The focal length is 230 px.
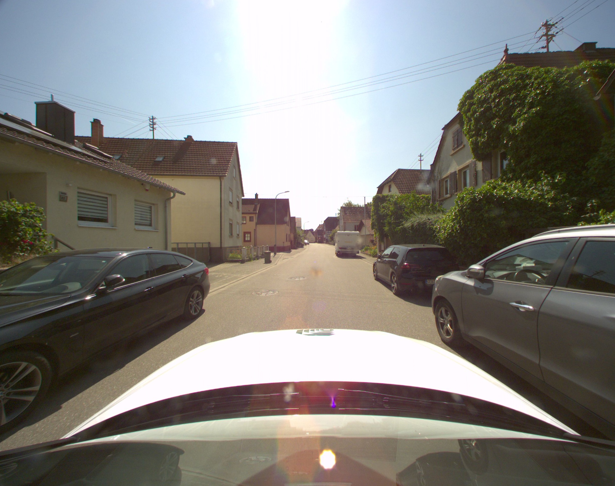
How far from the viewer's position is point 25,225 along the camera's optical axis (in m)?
4.84

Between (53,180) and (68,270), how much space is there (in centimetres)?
583

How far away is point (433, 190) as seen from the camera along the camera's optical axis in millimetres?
15272

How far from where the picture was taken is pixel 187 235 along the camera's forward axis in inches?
685

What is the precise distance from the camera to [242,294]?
23.2 feet

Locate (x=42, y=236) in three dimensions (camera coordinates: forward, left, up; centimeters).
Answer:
(537, 629, 11)

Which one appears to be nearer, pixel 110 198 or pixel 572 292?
pixel 572 292

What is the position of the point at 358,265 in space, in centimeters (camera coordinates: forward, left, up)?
(1511, -308, -155)

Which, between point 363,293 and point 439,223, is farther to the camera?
point 439,223

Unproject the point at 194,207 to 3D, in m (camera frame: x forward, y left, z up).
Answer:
(17.46, 8.91, 2.54)

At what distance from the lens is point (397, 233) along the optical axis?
1328 centimetres

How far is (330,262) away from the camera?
17.9 metres

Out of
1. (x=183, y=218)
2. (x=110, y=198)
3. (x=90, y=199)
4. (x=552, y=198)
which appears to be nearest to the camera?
(x=552, y=198)

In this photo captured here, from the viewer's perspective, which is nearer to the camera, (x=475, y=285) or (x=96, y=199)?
(x=475, y=285)

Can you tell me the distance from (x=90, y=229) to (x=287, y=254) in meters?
22.1

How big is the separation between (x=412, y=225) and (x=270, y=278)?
706 cm

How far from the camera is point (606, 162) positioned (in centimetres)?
575

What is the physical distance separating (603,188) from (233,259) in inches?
715

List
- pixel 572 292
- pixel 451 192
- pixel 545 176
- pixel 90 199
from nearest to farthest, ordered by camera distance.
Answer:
1. pixel 572 292
2. pixel 545 176
3. pixel 90 199
4. pixel 451 192

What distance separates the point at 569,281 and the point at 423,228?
8.64 m

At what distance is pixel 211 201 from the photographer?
1761 centimetres

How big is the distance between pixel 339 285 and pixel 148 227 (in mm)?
9701

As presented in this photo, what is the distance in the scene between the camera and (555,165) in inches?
273
